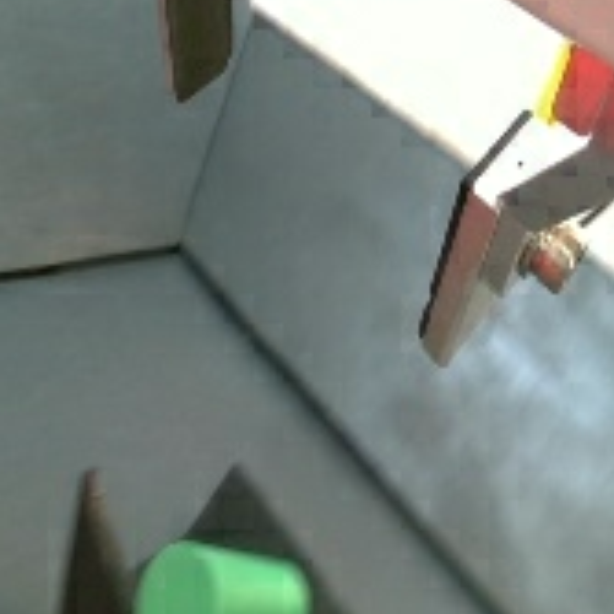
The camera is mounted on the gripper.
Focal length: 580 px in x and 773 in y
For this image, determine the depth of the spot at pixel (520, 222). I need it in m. The spot at pixel (520, 222) sits about 0.097 metres away.
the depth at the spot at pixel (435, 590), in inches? Looks like 14.5 inches.
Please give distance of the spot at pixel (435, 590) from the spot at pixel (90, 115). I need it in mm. It's about 368 millimetres.
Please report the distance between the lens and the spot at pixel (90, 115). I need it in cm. That's 45.4 centimetres.
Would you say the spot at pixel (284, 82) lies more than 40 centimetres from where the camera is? Yes.
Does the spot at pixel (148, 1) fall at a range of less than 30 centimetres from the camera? No.
